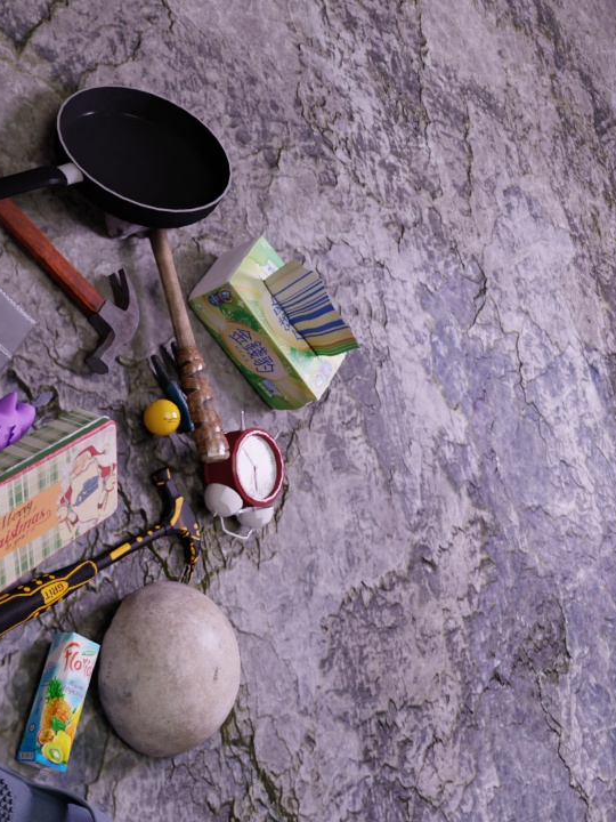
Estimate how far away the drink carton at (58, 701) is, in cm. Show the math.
Edge pixels: (77, 633), (40, 765)
Physical size across the line of sight ≈ 12.9 cm
Size in the image = √((77 − 40)² + (765 − 633)²) = 137 px
Focal length ≈ 1050 px
Distance from the camera = focal length × physical size ÷ size in the image = 1050 × 12.9 ÷ 137 = 98.9 cm
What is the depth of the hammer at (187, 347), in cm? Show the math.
Edge pixels: (152, 229), (216, 462)
Physical size across the line of sight ≈ 27.3 cm
Size in the image = √((216 − 152)² + (462 − 229)²) = 242 px
Distance from the camera = focal length × physical size ÷ size in the image = 1050 × 27.3 ÷ 242 = 118.5 cm
